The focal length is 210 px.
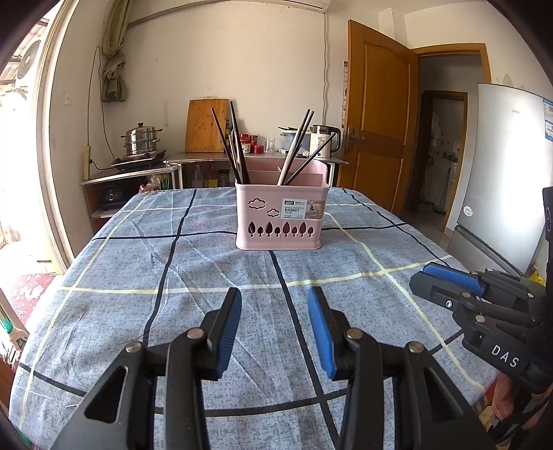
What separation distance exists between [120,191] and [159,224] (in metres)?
1.174

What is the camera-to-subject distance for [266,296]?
0.256 meters

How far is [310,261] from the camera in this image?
32.9 cm

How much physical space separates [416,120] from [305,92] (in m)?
1.063

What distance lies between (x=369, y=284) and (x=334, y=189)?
1.561 feet

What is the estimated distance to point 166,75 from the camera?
45.31 inches

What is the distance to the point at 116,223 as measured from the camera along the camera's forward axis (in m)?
0.400

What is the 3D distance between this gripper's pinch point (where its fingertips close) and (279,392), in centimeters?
9.9

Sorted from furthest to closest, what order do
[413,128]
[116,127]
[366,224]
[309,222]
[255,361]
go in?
[413,128]
[116,127]
[366,224]
[309,222]
[255,361]

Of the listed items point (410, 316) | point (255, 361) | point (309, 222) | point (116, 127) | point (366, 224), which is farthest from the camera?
point (116, 127)

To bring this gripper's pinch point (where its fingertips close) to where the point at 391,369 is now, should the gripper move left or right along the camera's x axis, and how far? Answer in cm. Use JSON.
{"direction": "right", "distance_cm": 4.5}

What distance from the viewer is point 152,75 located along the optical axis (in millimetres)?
1114

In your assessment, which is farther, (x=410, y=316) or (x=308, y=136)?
(x=308, y=136)

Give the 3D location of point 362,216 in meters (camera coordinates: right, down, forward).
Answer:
(0.223, -0.055, 0.500)

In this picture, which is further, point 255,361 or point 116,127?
point 116,127

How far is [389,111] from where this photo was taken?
1322 millimetres

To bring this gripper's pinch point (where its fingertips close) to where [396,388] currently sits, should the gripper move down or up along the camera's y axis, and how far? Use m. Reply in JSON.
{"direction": "down", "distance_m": 0.023}

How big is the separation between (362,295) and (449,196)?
13.628 ft

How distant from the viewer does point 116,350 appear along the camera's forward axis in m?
0.152

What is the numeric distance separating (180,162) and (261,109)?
0.809m

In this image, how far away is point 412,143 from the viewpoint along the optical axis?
1.497 meters

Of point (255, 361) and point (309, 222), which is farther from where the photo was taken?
point (309, 222)

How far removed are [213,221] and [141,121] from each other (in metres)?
1.551

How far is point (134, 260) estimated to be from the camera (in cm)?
29.2

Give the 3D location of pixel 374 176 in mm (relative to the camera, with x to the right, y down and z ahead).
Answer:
(841, -518, 1582)

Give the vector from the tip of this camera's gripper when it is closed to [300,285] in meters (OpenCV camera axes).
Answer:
(0.036, 0.028, 0.146)

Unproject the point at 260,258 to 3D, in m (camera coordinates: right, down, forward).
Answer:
(-0.020, 0.031, 0.329)
